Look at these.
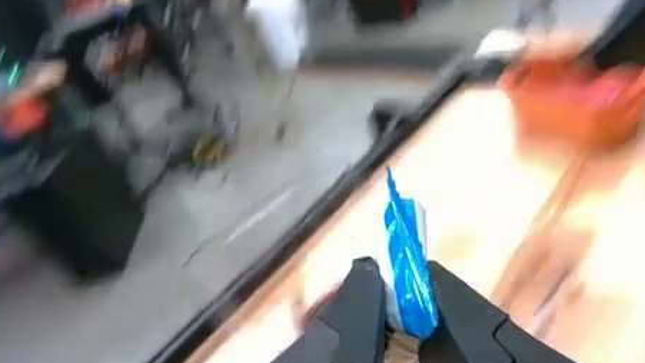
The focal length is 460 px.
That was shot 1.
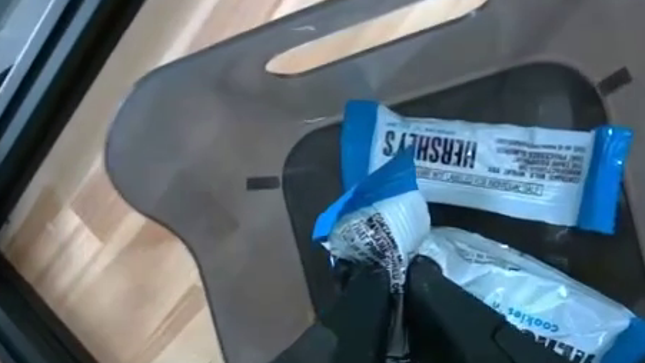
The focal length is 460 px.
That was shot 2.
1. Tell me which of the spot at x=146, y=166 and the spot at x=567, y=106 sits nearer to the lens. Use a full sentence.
Comparing the spot at x=146, y=166 with the spot at x=567, y=106, the nearer to the camera is the spot at x=146, y=166.
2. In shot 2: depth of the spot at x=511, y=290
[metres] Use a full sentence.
In camera coordinates, the spot at x=511, y=290 has a depth of 0.13 m.
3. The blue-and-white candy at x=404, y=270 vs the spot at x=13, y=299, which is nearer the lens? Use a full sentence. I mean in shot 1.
In the depth comparison of the blue-and-white candy at x=404, y=270 and the spot at x=13, y=299, the closer one is the blue-and-white candy at x=404, y=270.
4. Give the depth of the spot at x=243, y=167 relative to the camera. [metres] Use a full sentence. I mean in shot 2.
The distance between the camera and the spot at x=243, y=167 comes out to 0.18 m.
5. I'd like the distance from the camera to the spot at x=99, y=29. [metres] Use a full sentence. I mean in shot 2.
The picture puts the spot at x=99, y=29 at a depth of 0.20 m.
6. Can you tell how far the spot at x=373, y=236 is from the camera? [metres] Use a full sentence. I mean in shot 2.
The spot at x=373, y=236 appears at a camera distance of 0.10 m.
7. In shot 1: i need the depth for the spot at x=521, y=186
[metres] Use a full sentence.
The estimated depth of the spot at x=521, y=186 from the camera is 0.47 m.
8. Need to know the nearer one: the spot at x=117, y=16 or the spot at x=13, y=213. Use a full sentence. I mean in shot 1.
Of the two, the spot at x=117, y=16 and the spot at x=13, y=213, the one nearest the camera is the spot at x=13, y=213.
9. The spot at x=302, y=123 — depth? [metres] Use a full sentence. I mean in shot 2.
The depth of the spot at x=302, y=123 is 0.19 m.
